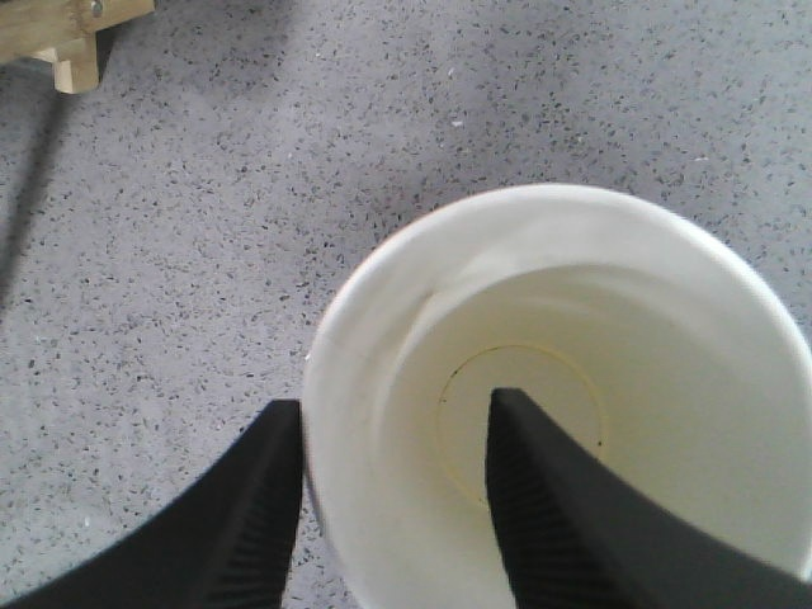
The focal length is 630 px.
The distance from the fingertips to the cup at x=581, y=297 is 64mm.
